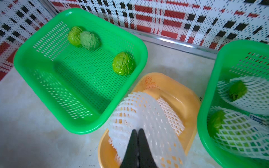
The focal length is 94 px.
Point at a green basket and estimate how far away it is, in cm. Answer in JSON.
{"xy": [78, 131], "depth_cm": 19.6}
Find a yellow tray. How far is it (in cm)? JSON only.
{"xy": [174, 86], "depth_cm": 24.7}
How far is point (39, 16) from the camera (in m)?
0.500
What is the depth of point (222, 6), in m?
0.256
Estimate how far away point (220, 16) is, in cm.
27.7
